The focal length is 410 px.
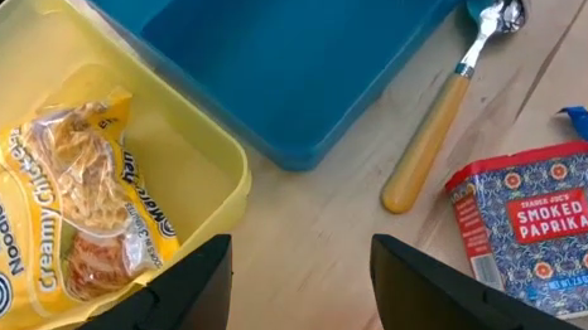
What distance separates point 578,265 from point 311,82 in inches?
7.11

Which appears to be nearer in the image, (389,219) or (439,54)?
(389,219)

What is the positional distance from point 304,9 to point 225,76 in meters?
0.077

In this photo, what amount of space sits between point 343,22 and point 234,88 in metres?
0.091

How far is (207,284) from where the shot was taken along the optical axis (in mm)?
75

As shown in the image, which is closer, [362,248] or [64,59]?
[362,248]

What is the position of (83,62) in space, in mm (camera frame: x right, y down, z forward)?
(-154, -75, 292)

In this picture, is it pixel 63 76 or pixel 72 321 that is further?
pixel 63 76

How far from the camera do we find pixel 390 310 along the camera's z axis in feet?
0.305

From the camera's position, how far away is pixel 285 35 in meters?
0.294

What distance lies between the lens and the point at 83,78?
0.289 metres

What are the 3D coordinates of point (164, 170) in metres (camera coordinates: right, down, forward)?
(-0.086, 0.004, 0.266)

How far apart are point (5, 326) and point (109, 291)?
61 mm

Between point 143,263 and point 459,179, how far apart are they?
6.86 inches

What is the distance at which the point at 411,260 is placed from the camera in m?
0.088

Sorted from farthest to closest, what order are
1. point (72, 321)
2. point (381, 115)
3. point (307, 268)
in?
1. point (381, 115)
2. point (307, 268)
3. point (72, 321)

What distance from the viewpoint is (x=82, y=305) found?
0.203 meters

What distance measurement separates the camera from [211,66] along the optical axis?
0.948ft

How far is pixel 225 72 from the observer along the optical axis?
0.287 m

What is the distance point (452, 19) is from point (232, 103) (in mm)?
163

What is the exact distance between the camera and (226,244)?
3.81 inches

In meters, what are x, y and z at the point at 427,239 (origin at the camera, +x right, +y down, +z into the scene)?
(0.078, 0.045, 0.246)

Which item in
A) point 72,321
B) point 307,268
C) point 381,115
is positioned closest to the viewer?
point 72,321
